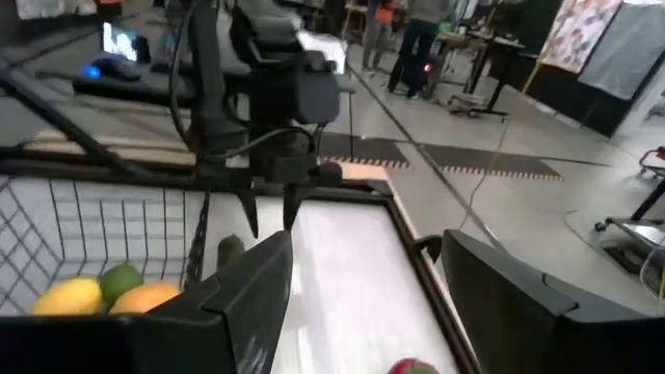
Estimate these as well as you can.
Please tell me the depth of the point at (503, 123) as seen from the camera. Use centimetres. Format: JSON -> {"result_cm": 450.3}
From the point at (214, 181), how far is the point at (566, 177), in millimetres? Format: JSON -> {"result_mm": 3832}
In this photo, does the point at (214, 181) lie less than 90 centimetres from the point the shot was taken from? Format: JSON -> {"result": true}
